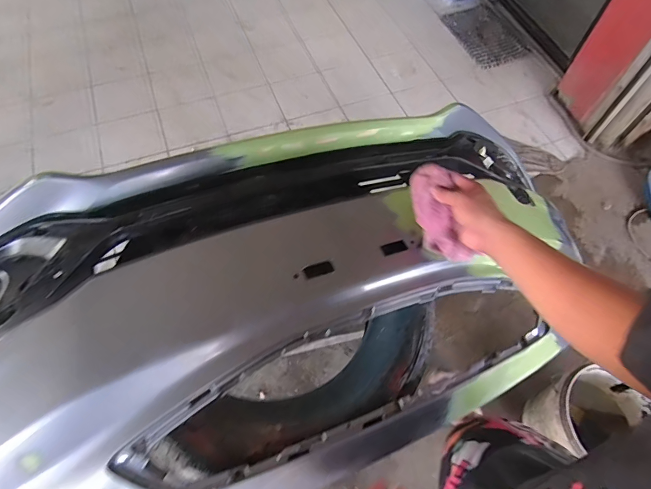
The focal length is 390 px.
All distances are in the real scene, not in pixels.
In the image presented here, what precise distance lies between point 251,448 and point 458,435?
457 millimetres

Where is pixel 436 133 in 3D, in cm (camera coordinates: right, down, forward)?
(26.0, -26.0, 90.9)

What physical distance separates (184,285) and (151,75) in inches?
87.27

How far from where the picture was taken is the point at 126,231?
2.033ft

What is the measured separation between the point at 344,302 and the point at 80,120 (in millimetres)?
2198

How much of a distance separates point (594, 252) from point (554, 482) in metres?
1.735

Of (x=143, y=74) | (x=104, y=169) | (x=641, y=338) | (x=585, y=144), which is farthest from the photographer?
(x=143, y=74)

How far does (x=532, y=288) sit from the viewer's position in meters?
0.498

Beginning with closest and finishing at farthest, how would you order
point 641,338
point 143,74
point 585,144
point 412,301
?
point 641,338 < point 412,301 < point 585,144 < point 143,74

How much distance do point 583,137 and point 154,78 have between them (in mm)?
2500

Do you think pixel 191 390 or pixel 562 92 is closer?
pixel 191 390

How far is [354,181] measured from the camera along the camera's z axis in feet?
2.618

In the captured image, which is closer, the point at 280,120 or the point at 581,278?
the point at 581,278

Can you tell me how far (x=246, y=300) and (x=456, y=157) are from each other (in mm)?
572

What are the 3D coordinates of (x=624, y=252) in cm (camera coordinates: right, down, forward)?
(135.9, 3.7, 176.0)

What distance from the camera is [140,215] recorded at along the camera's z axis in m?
0.639

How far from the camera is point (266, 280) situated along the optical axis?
59.7cm

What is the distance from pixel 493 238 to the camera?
20.84 inches

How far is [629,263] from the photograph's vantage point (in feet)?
5.688

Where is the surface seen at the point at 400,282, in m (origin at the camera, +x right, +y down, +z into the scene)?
(0.121, 0.062, 0.621)

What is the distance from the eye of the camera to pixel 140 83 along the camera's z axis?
2.292 metres

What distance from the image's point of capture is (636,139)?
2044 millimetres
